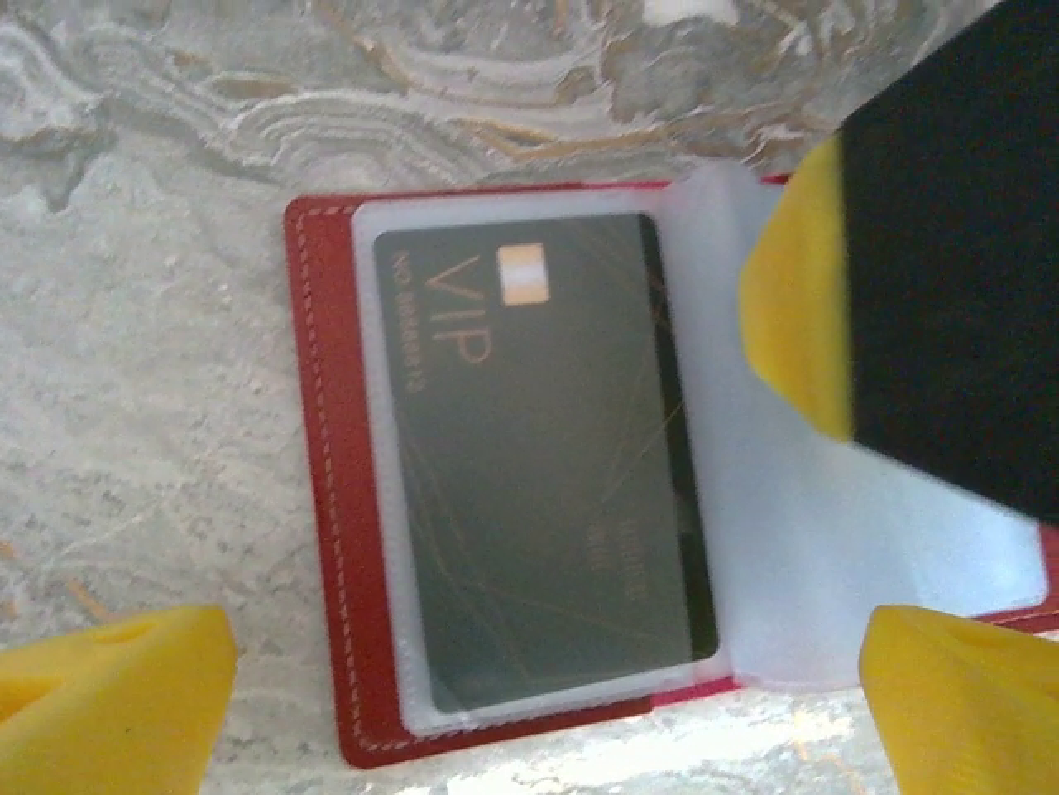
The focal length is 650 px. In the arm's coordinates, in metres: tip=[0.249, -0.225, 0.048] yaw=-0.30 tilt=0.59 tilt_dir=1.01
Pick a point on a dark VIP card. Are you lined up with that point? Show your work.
Dark VIP card: pixel (538, 472)
Spot straight below the gripper: (524, 610)
Error right in the picture ≈ 0.003 m
Error up in the picture ≈ 0.025 m
Picture right, in the arm's axes = (cos(yaw), sin(yaw)) = (cos(-0.30), sin(-0.30)) = (0.955, -0.296)
Picture up, in the arm's axes = (-sin(yaw), cos(yaw)) = (0.296, 0.955)
Move = error right × picture right + error up × picture up = 0.003 × (0.955, -0.296) + 0.025 × (0.296, 0.955) = (0.010, 0.023) m
New position = tip + move = (0.249, -0.225) + (0.010, 0.023) = (0.259, -0.202) m
Distance to move = √(0.010² + 0.023²) = 0.025 m
Lined up (within 0.02 m)? 0.025 ≥ 0.02, so no
